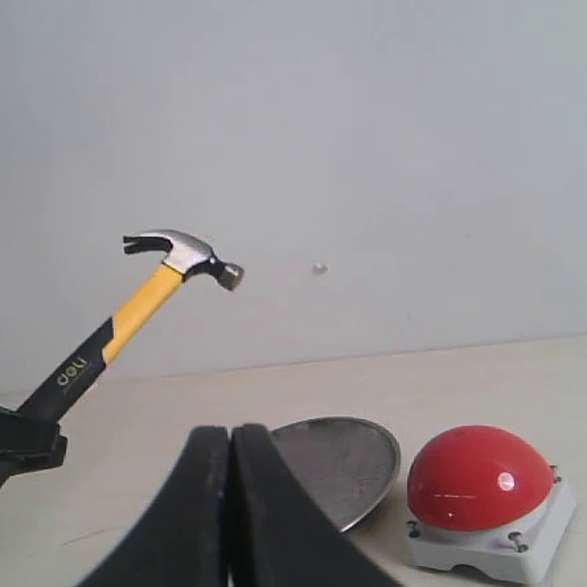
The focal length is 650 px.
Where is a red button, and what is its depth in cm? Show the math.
Pixel: (479, 476)
Endpoints: (479, 426), (479, 529)
Size in pixels = 529 − 426 = 103 px
True size ≈ 6.8 cm
Depth = focal length × true size ÷ size in pixels = 650 × 6.8 ÷ 103 = 42.9 cm
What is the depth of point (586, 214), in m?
0.623
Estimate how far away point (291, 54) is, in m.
0.722
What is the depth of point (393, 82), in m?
0.672
